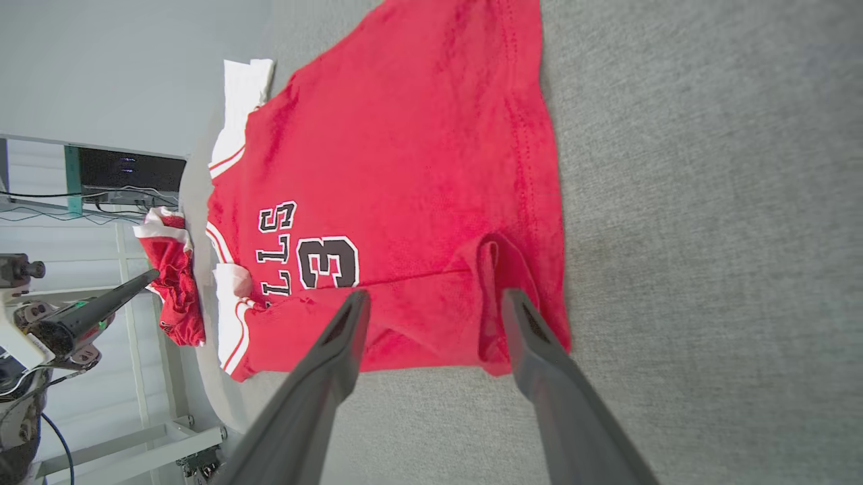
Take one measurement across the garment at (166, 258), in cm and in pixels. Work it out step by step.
True span ≈ 23.3 cm
Opposite edges: (155, 208), (187, 345)
Span in pixels = √((187 − 155)² + (345 − 208)²) = 141 px
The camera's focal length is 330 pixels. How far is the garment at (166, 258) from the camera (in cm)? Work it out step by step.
Distance from the camera = focal length × true span ÷ span in pixels = 330 × 23.3 ÷ 141 = 54.5 cm
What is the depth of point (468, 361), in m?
0.154
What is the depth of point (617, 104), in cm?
12.2
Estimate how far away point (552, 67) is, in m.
0.136
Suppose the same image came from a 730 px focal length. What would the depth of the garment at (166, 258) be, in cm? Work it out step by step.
Distance from the camera = focal length × true span ÷ span in pixels = 730 × 23.3 ÷ 141 = 120.6 cm
